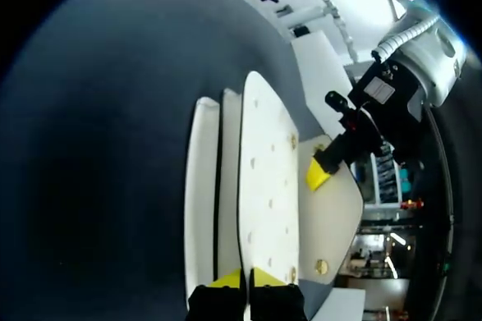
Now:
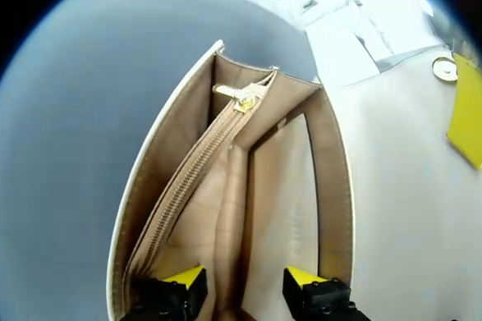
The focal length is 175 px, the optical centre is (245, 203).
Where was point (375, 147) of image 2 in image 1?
hidden
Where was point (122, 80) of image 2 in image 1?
[169, 65]
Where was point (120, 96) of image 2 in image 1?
[169, 85]
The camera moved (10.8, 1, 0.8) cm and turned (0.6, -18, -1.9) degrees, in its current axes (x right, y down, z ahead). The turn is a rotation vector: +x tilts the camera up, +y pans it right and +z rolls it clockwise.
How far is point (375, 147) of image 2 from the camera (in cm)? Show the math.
Same point in image 1: hidden, so can't triangulate
Estimated depth: about 25.9 cm
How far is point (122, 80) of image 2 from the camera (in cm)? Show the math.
Same point in image 1: (169, 65)
Lens distortion: too large to triangulate
Estimated depth: about 11.9 cm
